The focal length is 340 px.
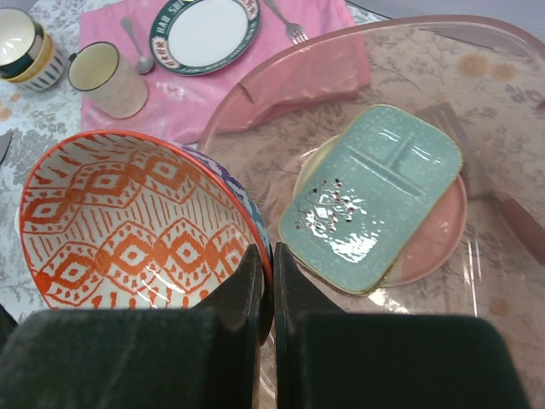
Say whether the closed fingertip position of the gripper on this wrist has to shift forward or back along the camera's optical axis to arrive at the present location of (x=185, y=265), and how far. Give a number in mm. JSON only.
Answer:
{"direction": "forward", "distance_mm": 21}

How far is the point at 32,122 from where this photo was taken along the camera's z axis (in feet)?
2.014

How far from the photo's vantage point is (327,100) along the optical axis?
47.9 centimetres

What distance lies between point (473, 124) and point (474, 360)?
1.606 feet

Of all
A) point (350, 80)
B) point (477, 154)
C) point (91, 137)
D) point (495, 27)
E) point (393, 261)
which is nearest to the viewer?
point (91, 137)

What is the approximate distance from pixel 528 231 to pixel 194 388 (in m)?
0.421

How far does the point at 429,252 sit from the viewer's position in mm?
389

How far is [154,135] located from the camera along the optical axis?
521mm

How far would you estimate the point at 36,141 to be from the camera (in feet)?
1.963

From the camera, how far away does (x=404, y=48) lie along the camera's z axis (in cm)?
49.2

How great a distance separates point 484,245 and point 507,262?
0.029 meters

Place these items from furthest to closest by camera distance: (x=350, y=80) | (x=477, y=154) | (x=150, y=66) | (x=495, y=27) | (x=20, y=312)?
(x=150, y=66) > (x=20, y=312) > (x=350, y=80) > (x=477, y=154) > (x=495, y=27)

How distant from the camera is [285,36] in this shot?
53.6 centimetres

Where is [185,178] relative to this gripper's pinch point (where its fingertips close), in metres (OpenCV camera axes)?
(-0.039, -0.033, 0.004)

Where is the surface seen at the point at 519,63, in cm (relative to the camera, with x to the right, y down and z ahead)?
(33.3, -19.6, 44.8)

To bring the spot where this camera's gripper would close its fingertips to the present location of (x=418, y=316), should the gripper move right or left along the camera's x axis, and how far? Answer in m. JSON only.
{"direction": "right", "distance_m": 0.016}

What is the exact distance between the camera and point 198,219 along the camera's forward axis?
165mm

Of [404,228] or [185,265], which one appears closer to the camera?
[185,265]

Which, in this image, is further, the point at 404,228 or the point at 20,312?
the point at 20,312

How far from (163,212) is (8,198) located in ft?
1.878

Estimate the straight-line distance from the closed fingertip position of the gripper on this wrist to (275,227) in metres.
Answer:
0.304

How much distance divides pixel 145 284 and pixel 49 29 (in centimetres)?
76.4

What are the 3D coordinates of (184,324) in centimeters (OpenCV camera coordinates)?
(-0.9, 1.1, 3.3)

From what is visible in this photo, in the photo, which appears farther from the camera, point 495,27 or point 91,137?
point 495,27

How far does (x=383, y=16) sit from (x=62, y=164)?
1.800 feet

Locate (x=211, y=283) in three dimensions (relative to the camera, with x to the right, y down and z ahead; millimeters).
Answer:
(-31, 38, 168)

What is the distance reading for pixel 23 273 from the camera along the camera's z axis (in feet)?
1.707
